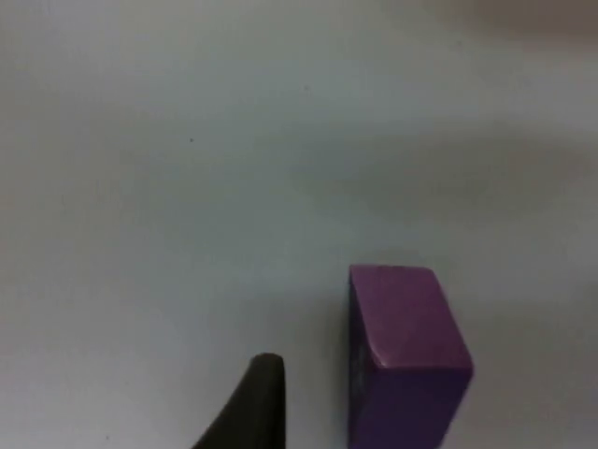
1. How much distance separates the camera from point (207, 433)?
82 millimetres from the camera.
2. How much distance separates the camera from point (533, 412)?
193 millimetres from the camera.
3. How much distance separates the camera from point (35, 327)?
170 millimetres from the camera.
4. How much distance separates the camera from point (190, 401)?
175 millimetres from the camera.
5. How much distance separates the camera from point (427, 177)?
197 millimetres from the camera.
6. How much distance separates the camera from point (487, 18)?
207 millimetres from the camera.
